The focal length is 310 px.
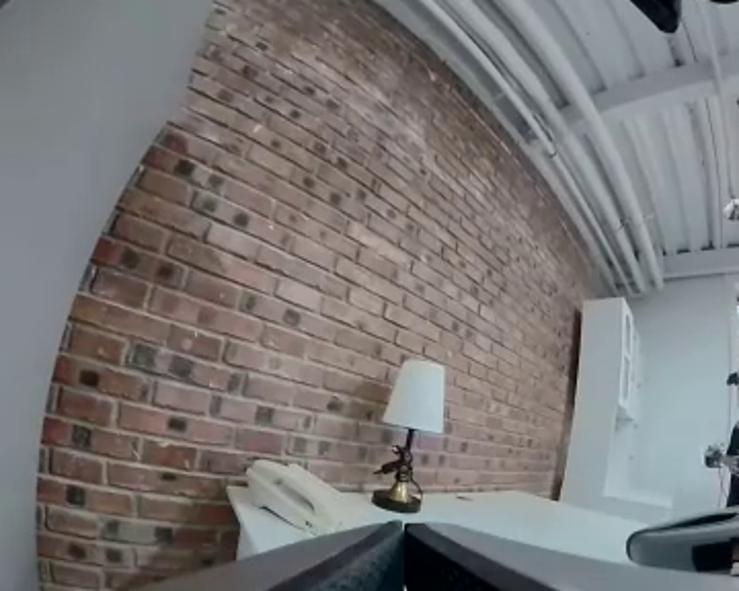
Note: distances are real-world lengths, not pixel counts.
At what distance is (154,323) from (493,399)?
44.88 inches

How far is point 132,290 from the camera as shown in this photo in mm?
547

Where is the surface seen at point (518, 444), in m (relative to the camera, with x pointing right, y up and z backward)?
(0.682, -0.654, -1.197)

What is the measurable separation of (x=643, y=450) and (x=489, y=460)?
196.5 cm

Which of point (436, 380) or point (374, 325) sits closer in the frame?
point (436, 380)

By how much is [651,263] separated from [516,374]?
1.805 metres

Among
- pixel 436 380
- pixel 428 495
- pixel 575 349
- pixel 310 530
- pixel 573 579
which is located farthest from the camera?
pixel 575 349

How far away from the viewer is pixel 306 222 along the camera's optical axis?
2.611ft

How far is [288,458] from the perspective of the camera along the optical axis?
64.5 centimetres

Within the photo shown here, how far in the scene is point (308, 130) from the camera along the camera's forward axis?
0.845 meters

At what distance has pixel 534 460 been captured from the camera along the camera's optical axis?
1271mm

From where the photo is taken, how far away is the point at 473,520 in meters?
0.625

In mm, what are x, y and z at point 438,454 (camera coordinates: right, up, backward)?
(226, -518, -908)

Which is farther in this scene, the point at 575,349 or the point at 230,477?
the point at 575,349

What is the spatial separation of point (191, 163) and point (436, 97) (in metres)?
1.001

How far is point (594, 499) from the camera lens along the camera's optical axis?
44.81 inches

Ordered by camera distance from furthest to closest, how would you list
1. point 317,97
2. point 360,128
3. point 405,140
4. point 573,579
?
point 405,140
point 360,128
point 317,97
point 573,579

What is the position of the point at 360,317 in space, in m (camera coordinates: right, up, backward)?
(-0.025, -0.057, -0.836)

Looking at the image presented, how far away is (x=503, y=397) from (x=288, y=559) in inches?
51.00

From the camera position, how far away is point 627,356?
149.4 cm

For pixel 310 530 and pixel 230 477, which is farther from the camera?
pixel 230 477

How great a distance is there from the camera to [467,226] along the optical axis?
1.180 metres

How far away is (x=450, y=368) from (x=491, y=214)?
0.717 metres
